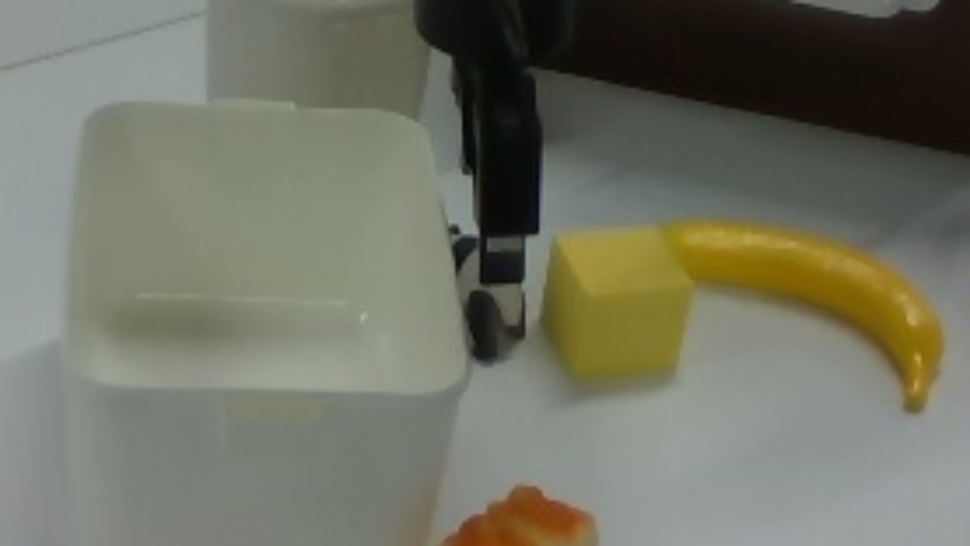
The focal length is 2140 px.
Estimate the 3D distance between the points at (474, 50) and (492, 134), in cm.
4.0
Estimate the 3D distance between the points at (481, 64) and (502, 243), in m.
0.089
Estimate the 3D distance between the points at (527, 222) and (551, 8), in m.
0.096
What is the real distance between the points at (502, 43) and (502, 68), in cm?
1.3
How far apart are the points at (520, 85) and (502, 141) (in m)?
0.034
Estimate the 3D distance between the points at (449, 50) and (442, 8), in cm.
2.1
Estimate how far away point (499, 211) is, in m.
0.956
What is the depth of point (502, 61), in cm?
94.0
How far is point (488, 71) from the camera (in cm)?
94.4
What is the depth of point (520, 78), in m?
0.947
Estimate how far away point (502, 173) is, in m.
0.935
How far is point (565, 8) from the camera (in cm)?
94.2
